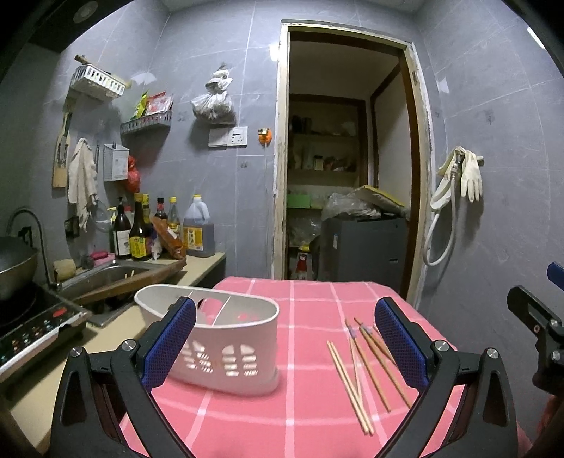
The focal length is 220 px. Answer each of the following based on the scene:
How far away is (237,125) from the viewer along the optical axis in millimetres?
826

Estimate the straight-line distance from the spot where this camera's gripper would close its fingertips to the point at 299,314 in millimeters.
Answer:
322

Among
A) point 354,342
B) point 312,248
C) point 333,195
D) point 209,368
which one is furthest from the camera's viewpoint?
point 312,248

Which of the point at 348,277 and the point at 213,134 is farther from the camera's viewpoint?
the point at 348,277

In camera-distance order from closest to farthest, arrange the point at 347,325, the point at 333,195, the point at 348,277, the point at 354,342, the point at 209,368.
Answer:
the point at 209,368 < the point at 354,342 < the point at 347,325 < the point at 348,277 < the point at 333,195

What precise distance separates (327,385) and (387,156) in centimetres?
182.1

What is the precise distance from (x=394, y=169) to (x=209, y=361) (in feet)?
5.748

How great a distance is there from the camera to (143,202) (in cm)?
83.0

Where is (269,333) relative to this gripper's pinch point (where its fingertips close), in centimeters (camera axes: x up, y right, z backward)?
(-6.8, -1.5, -8.7)

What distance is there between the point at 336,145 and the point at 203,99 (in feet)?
5.400

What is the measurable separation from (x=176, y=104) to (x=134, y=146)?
0.303 metres

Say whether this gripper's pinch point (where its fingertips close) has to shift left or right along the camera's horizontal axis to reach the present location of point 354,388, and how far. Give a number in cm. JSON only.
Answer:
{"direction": "right", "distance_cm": 9.7}

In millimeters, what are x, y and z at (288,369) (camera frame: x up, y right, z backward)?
(-197, 8, -281)

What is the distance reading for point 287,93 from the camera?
2.700 feet

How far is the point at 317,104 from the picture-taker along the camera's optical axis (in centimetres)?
197.1

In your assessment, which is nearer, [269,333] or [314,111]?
[269,333]

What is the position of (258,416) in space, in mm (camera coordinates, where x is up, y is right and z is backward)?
(-214, -30, -193)

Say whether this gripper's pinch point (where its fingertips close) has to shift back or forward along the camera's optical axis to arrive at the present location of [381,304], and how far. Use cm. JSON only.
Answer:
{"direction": "back", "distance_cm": 2.6}

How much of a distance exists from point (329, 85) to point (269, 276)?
6.687 feet

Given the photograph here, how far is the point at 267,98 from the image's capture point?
0.804 meters

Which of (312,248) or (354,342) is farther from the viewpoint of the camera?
(312,248)

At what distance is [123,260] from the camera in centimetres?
70.2

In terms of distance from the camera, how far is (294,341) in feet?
1.124

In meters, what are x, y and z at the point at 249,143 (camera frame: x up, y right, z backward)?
(0.396, -0.142, -0.842)

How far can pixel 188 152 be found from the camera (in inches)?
33.41

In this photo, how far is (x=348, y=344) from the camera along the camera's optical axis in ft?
1.110

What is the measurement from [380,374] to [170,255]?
852mm
